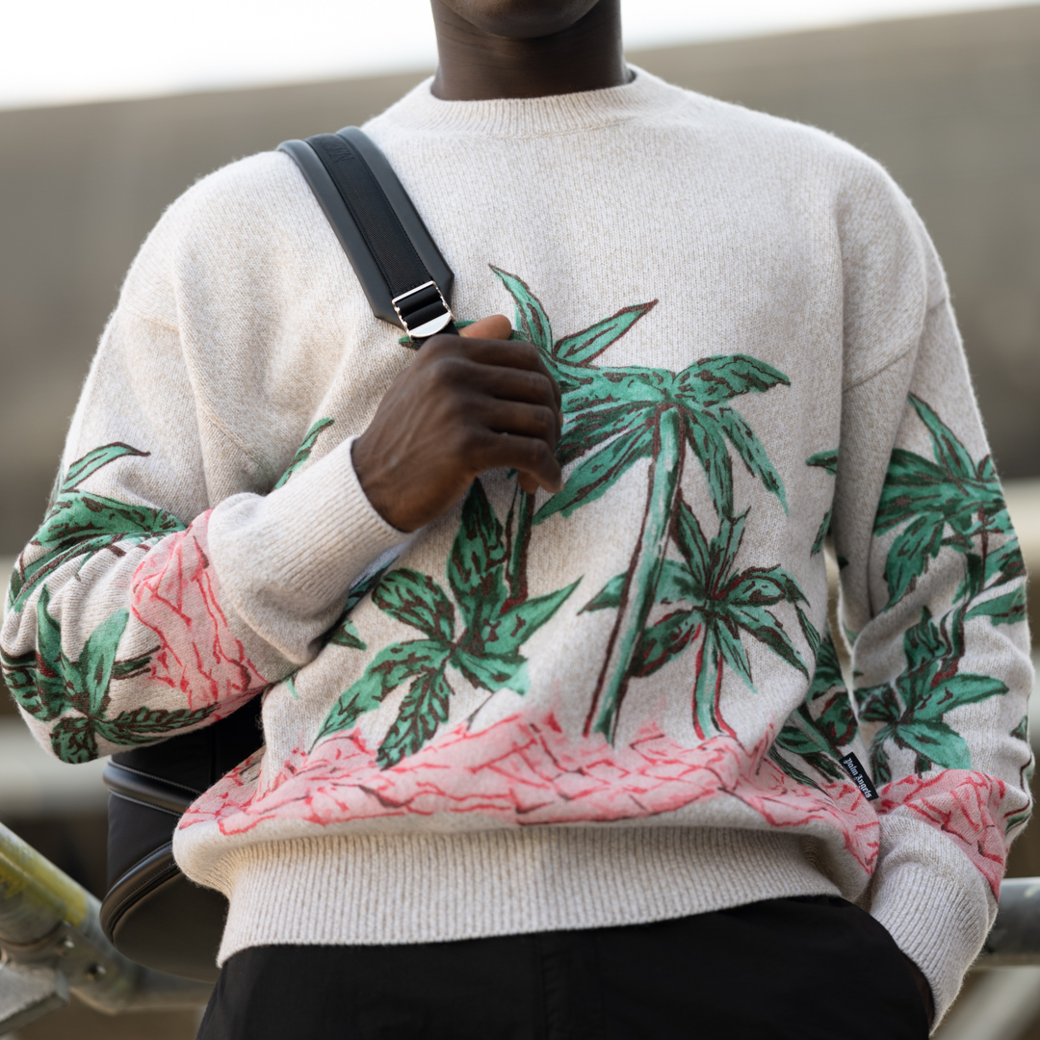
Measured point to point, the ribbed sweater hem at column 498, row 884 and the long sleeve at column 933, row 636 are 404 mm apart.
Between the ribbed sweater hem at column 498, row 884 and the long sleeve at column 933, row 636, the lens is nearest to the ribbed sweater hem.
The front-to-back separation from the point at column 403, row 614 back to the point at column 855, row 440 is 173 mm.
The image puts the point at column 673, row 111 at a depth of 1249 mm.
